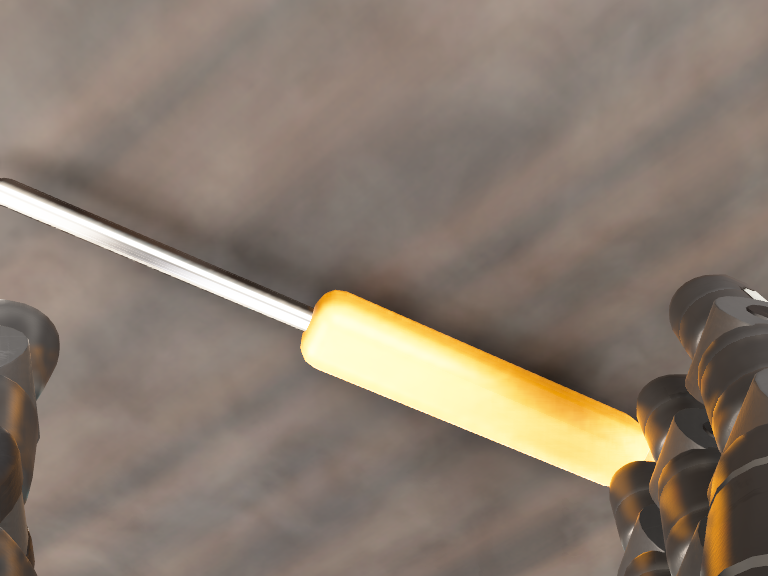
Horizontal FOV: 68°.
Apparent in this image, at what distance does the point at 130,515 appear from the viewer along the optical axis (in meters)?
0.231

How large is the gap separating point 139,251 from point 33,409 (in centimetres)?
6.5

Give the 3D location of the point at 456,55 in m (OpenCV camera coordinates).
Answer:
(0.022, -0.069, 0.168)

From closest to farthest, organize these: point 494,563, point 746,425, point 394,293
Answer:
point 746,425
point 394,293
point 494,563

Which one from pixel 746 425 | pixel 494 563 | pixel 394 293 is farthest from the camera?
pixel 494 563

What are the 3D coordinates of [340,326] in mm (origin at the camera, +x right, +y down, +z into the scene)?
(-14, 12, 177)

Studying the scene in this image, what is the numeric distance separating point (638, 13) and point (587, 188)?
52 mm

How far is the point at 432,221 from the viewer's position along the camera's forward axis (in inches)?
7.36

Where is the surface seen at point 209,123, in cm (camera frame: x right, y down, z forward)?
(-5.4, -5.1, 17.4)

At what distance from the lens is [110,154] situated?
0.178 m

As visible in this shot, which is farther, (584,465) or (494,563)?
(494,563)

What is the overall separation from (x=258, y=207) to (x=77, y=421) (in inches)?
4.38

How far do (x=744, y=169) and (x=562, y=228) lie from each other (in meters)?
0.060

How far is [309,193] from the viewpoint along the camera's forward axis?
18.3cm

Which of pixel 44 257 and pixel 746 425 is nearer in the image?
pixel 746 425

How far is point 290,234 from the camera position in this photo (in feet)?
0.617

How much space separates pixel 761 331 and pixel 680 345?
0.331 ft

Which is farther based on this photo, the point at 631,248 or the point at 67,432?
the point at 67,432

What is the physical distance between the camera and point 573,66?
0.557ft

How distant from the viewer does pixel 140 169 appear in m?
0.179

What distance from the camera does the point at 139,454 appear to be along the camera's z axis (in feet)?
0.721

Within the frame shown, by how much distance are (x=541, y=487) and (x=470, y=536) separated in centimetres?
3.7

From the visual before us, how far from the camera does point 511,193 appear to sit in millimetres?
184
